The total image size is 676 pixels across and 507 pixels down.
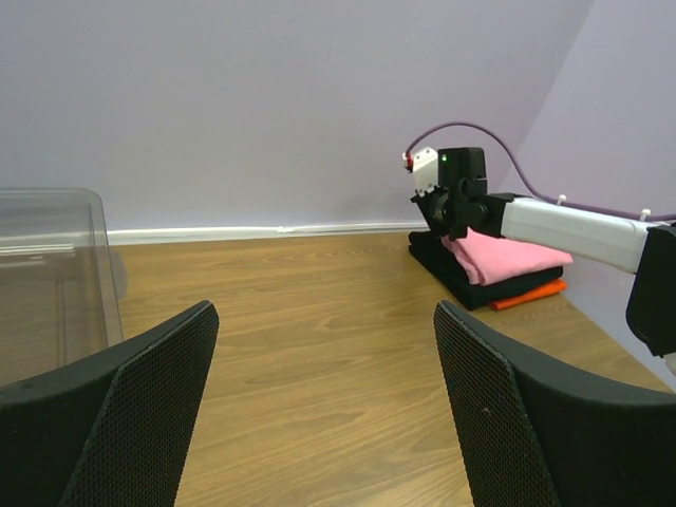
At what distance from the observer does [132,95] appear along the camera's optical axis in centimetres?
57.7

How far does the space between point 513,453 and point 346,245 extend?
0.745m

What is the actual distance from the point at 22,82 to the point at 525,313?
86.5 centimetres

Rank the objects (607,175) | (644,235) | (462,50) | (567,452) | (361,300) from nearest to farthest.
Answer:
(567,452), (644,235), (361,300), (462,50), (607,175)

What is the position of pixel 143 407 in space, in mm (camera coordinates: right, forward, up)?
(-46, 96, -34)

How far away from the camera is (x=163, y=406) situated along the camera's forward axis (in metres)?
0.106

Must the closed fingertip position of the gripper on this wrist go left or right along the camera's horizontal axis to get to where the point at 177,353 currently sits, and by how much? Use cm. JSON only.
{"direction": "left", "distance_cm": 4.0}

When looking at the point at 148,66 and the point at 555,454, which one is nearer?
the point at 555,454

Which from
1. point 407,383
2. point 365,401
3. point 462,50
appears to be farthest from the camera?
point 462,50

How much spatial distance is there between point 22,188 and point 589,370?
933 millimetres

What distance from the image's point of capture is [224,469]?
0.424 m

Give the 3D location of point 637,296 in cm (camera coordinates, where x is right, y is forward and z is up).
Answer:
(32.2, 44.5, -4.0)

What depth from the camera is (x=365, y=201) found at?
0.886m

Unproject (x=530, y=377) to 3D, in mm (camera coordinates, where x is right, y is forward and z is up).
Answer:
(36, 79, -23)

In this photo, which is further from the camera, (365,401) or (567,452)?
(365,401)

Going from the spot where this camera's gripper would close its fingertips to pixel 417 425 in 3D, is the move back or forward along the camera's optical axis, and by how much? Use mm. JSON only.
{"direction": "forward", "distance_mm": 375}

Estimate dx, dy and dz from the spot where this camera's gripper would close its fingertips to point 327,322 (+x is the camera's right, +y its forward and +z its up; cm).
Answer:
(-1.4, 48.4, -8.0)

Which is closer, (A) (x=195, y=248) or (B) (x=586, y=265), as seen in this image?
(A) (x=195, y=248)

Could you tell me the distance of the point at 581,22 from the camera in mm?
826

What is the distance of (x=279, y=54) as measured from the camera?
2.049ft

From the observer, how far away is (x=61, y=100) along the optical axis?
546 millimetres

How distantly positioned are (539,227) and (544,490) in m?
0.524

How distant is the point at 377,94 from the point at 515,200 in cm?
32.6

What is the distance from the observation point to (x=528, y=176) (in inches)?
38.41

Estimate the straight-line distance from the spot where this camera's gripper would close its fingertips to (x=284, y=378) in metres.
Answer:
0.413

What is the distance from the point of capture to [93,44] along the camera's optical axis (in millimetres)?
522

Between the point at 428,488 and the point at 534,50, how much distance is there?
822 mm
